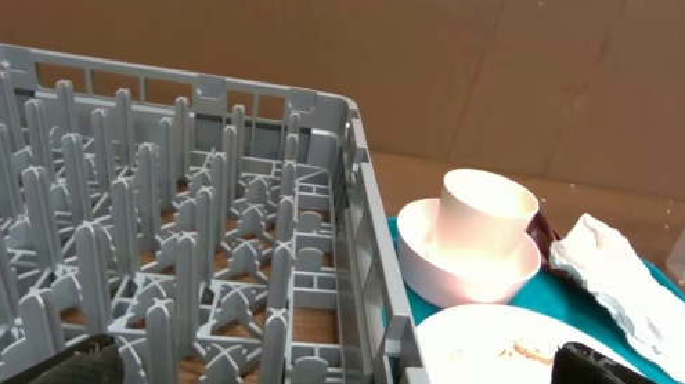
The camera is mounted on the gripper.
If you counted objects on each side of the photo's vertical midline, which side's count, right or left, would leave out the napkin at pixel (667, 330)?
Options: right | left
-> left
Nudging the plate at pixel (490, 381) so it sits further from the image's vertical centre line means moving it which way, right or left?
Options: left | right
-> right
